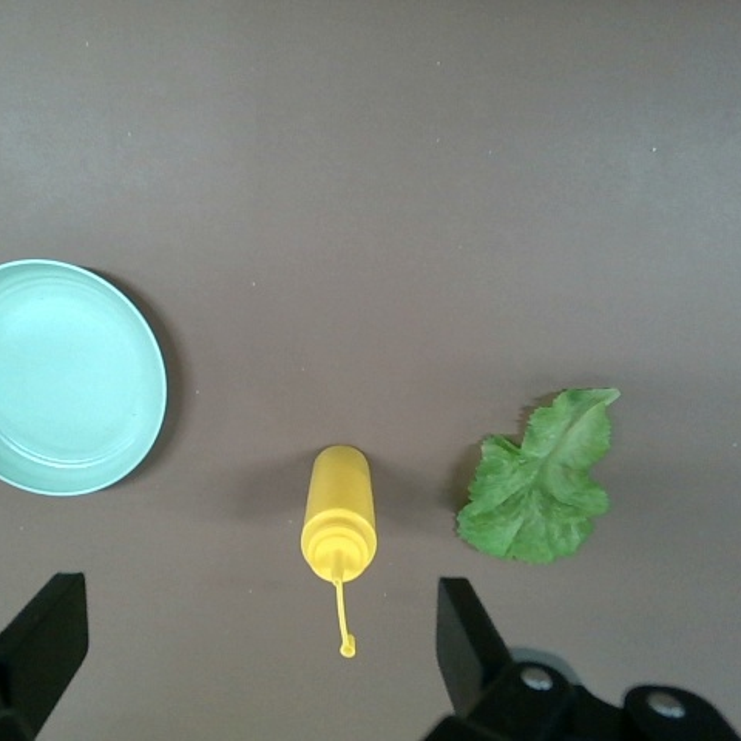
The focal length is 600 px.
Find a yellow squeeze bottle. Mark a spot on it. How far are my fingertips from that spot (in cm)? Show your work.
Where the fingertips would meet: at (266, 590), depth ≈ 16.4 cm
Yellow squeeze bottle: at (338, 528), depth ≈ 31.0 cm
Forward = object depth - fingertip depth = 31.0 - 16.4 = 14.6 cm
Right of the fingertips ≈ 2.8 cm
Down from the fingertips ≈ 2.1 cm
Total distance = √(forward² + right² + down²) = √(14.6² + 2.8² + 2.1²) = 15.0 cm
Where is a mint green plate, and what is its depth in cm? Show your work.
Location: (47, 362)
Opposite edges: (49, 261), (49, 494)
Apparent span = 494 - 261 = 233 px
Actual span ≈ 19.6 cm
Distance = focal length × actual span / apparent span = 600 × 19.6 / 233 = 50.5 cm
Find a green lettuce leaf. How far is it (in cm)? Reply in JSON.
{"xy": [534, 502], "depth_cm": 49.0}
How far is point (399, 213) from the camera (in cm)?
46.1
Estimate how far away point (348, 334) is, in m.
0.48
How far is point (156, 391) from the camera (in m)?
0.49
